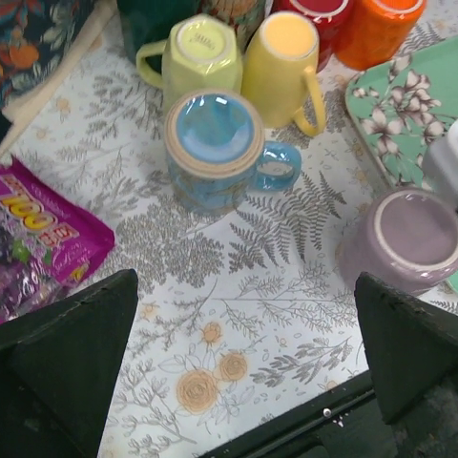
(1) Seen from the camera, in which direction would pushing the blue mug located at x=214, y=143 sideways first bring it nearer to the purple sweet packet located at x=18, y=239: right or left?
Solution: left
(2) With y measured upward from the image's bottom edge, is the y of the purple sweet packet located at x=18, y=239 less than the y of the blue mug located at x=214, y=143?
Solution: yes
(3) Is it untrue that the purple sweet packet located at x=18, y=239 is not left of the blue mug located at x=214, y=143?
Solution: yes
